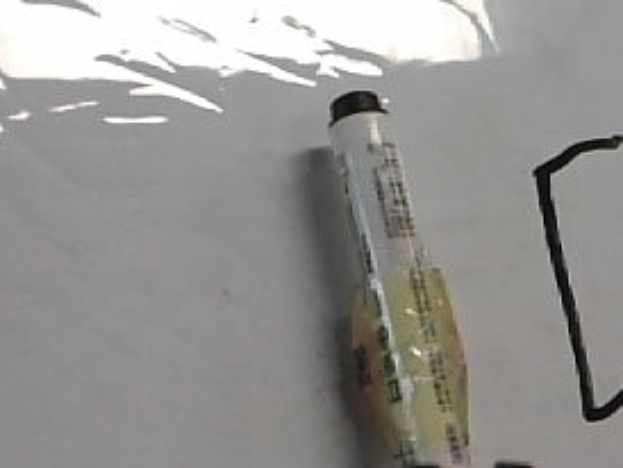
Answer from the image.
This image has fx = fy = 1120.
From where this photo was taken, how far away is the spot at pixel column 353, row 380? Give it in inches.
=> The estimated depth of the spot at pixel column 353, row 380 from the camera is 10.8 in.
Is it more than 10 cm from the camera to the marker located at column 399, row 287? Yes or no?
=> yes
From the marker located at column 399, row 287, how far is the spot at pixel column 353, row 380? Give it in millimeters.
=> A straight line from the marker located at column 399, row 287 to the spot at pixel column 353, row 380 would be 28 mm long.
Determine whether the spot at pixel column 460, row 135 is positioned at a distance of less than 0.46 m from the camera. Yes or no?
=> yes
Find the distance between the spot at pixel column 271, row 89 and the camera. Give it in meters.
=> The distance from the camera to the spot at pixel column 271, row 89 is 0.287 m.
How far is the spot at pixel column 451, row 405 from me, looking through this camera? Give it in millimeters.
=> The spot at pixel column 451, row 405 sits 258 mm from the camera.
